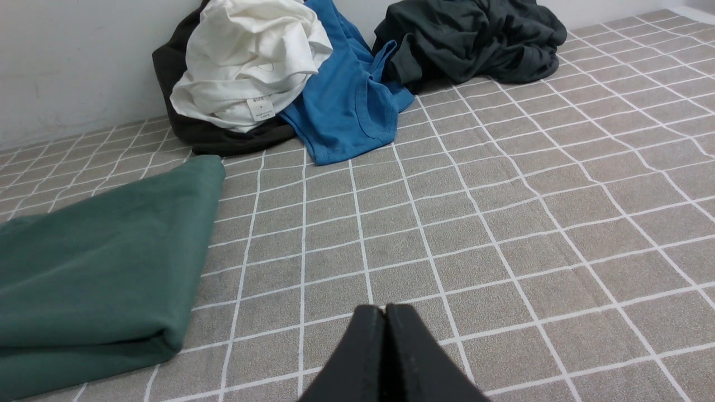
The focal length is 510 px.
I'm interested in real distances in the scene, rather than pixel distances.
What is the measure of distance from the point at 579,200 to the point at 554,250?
63mm

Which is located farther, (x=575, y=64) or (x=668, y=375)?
(x=575, y=64)

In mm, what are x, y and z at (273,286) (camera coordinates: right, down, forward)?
(-71, 58, 381)

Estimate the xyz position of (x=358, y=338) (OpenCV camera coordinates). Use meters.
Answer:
(-0.002, 0.024, 0.097)

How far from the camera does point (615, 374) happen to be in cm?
26.4

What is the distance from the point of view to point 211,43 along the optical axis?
58.5 centimetres

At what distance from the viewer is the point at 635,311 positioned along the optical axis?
294mm

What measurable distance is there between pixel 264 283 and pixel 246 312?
0.095 ft

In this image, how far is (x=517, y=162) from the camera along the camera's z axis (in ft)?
1.480

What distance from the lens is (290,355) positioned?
32.0cm

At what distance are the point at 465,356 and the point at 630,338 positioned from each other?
90 mm

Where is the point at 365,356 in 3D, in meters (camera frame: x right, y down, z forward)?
(0.000, 0.026, 0.090)

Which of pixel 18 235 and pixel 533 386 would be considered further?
pixel 18 235

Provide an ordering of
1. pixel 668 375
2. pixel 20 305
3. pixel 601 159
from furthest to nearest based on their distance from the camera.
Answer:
pixel 601 159 > pixel 20 305 > pixel 668 375

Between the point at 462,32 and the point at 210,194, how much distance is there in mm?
345

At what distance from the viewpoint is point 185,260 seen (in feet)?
1.237

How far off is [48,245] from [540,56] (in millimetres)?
536

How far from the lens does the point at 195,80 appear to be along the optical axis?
1.969 ft

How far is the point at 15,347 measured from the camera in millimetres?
338

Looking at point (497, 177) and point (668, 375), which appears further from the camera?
point (497, 177)

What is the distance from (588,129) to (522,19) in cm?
20.6

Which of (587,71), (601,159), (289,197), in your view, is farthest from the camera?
(587,71)

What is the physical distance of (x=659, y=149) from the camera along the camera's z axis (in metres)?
0.421
